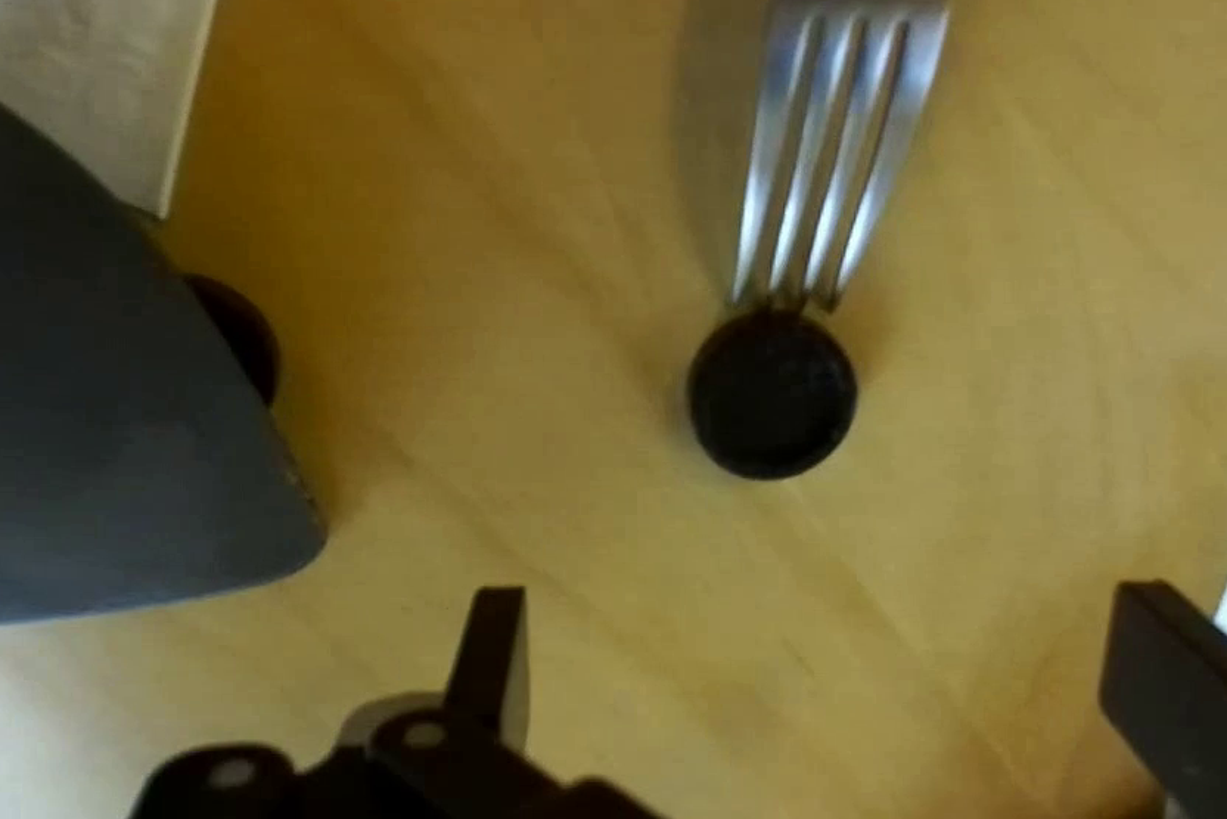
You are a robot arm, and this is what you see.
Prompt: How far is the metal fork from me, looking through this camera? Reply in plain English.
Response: From the viewpoint of this photo, the metal fork is 15.6 centimetres away.

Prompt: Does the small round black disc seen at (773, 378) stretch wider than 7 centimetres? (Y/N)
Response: N.

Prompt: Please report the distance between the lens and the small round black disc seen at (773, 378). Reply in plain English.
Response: The camera sees the small round black disc seen at (773, 378) at a depth of 19.4 centimetres.

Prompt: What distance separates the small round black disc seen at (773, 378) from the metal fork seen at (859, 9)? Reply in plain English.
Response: The actual distance between the small round black disc seen at (773, 378) and the metal fork seen at (859, 9) is close to 6.3 centimetres.

